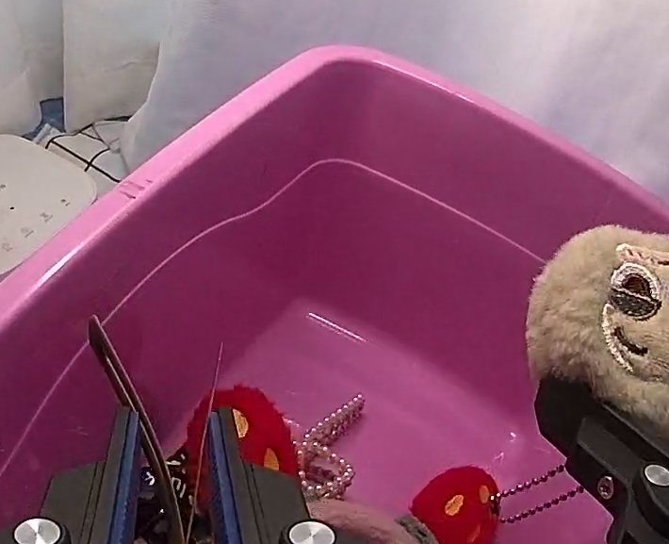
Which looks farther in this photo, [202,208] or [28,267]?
[202,208]

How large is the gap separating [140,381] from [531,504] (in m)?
0.266

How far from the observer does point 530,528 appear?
13.34 inches

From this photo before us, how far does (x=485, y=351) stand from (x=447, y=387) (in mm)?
41

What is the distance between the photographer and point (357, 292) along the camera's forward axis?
388mm

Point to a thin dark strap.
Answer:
[154,444]

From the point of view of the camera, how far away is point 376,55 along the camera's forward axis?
0.297 m

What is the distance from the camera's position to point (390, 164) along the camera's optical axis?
32.6cm

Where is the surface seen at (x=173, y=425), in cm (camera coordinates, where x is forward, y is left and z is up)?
(31.0, 8.8, -8.7)

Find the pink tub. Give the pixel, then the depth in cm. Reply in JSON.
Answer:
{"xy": [24, 328], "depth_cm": 15.6}

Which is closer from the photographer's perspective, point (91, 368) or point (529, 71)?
point (91, 368)

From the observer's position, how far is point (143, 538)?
0.259 metres

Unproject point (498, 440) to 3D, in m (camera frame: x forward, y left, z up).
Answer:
(0.381, -0.118, -0.113)

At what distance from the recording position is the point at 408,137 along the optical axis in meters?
0.312

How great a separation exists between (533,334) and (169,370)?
7.32 inches

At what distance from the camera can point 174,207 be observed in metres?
0.213

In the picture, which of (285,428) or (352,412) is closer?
(285,428)

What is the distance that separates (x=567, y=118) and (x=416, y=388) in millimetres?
199

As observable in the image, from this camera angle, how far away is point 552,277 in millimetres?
145

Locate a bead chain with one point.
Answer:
[330,446]
